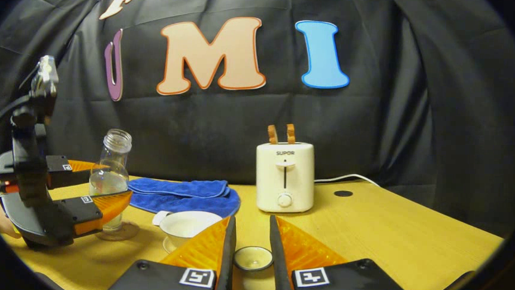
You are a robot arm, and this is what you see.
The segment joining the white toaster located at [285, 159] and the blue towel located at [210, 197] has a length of twenty-three centimetres.
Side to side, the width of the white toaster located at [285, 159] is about thirteen centimetres.
